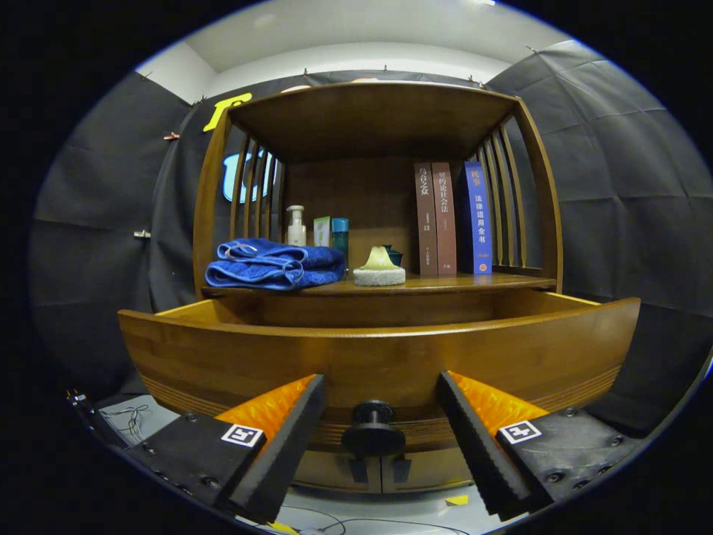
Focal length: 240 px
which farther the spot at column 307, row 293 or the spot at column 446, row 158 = spot at column 446, row 158
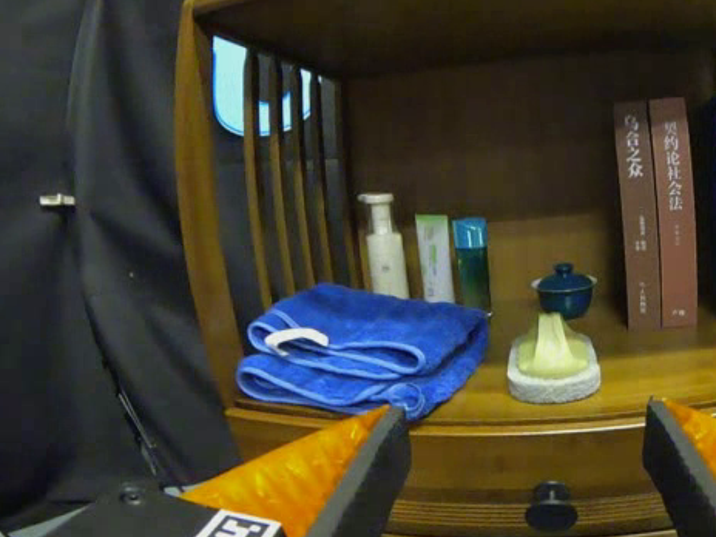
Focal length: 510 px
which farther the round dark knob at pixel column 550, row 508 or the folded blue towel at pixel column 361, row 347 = folded blue towel
